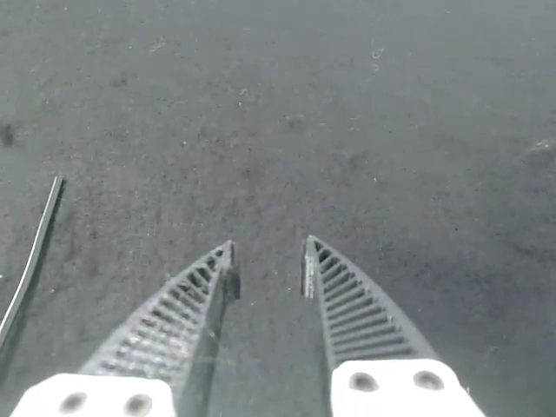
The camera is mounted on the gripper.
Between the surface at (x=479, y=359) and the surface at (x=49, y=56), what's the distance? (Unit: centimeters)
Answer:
~35.5 cm
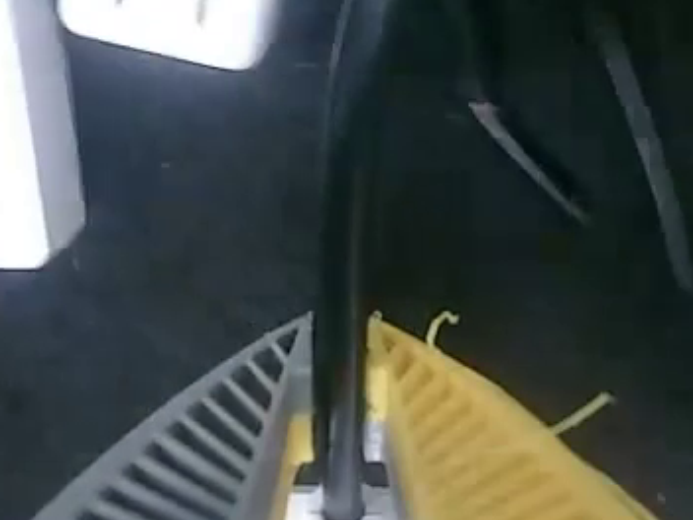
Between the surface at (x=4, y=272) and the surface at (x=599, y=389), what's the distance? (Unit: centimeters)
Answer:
~12.4 cm
